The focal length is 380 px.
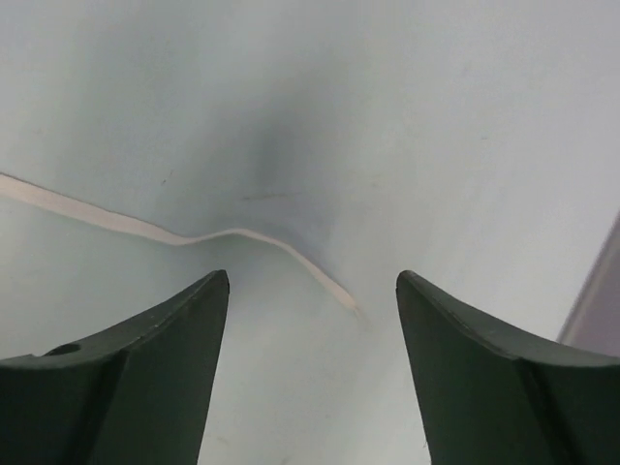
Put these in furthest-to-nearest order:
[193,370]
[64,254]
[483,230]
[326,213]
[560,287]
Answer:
[560,287], [483,230], [326,213], [64,254], [193,370]

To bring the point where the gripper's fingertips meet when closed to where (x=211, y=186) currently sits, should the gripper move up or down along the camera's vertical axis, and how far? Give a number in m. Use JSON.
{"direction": "up", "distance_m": 0.041}

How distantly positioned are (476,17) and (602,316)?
272 mm

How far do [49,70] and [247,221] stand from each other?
0.348 ft

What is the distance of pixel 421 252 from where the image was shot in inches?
9.21

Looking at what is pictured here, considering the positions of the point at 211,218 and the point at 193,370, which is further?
the point at 211,218

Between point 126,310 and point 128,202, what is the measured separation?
5.2 cm

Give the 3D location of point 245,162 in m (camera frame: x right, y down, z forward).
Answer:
(-0.035, -0.036, 0.190)

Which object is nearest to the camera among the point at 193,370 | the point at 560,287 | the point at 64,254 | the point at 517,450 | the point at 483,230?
the point at 517,450

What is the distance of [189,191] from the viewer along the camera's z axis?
0.183 m

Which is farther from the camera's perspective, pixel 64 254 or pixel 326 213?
pixel 326 213

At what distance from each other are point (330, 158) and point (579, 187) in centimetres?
19.7

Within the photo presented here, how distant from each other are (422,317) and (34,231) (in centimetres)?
16.5

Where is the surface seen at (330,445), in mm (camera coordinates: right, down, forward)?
(10, 129, 231)

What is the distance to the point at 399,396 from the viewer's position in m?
0.244

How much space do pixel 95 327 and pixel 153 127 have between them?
9.8cm

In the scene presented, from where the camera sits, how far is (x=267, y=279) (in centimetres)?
20.3

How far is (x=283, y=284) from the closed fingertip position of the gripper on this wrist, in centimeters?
6.0

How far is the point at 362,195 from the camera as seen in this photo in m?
0.215

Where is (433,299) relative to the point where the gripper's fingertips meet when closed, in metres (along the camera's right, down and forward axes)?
(0.036, 0.002, -0.040)

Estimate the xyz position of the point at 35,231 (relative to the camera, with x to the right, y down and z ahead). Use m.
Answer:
(-0.122, -0.002, 0.164)

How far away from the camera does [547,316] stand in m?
0.281

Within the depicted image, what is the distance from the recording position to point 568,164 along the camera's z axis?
0.875 feet

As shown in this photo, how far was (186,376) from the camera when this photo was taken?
103 mm

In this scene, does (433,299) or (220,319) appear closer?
(433,299)

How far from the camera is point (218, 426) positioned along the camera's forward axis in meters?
0.205

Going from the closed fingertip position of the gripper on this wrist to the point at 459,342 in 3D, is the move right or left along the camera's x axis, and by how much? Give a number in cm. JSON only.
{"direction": "right", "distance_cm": 3.5}
